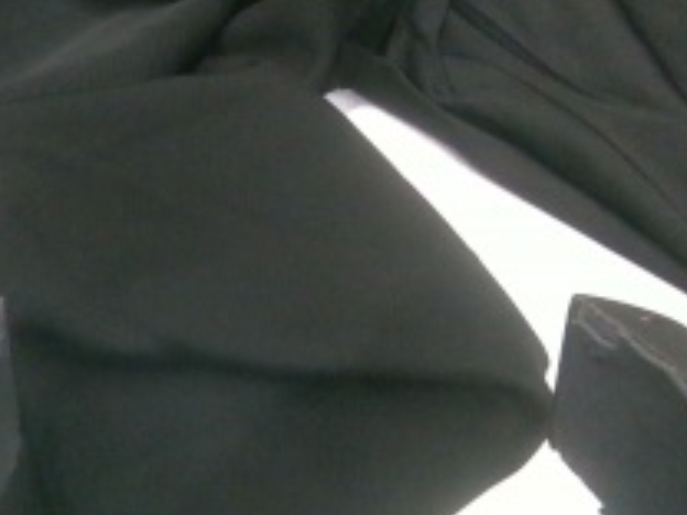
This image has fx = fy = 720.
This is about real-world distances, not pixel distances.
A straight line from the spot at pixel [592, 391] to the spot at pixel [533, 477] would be 0.047 m long.
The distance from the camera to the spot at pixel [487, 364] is 0.130 m.
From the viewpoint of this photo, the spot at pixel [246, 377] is 0.121 m away.
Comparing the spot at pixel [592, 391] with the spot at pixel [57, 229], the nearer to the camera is the spot at pixel [592, 391].
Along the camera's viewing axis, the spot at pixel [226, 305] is 0.129 m out.
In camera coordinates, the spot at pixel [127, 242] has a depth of 0.133 m.
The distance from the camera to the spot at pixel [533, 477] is 0.133 m.
